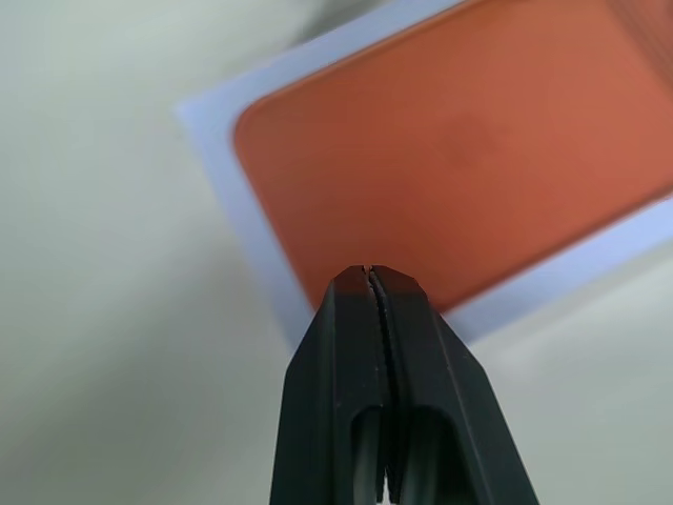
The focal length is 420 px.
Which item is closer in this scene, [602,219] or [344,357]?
[344,357]

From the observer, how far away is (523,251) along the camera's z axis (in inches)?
3.96

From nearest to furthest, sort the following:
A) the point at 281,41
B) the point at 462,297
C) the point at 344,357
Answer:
1. the point at 344,357
2. the point at 462,297
3. the point at 281,41

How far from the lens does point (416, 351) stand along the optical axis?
0.065 metres

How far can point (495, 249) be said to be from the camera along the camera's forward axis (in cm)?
10.0

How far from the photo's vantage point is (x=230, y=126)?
0.363ft

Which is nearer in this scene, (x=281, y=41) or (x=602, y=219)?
(x=602, y=219)

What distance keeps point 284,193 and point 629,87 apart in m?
0.097

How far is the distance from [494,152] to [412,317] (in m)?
0.058

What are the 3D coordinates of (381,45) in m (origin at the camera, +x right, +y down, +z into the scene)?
(0.014, -0.057, 0.115)

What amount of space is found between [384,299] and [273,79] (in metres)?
0.073

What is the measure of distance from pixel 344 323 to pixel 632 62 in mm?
112

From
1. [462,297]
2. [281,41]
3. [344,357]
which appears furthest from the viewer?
[281,41]

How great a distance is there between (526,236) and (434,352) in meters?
0.052

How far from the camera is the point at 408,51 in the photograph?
0.113 meters

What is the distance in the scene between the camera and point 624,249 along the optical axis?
0.339 ft

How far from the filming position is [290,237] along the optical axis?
10.3 centimetres

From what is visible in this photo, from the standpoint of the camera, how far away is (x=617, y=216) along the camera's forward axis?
0.103 meters

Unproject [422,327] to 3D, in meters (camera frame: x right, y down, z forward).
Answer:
(0.015, 0.013, 0.069)

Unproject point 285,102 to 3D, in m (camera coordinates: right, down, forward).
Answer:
(-0.012, -0.040, 0.110)

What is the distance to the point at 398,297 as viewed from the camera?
0.246 ft
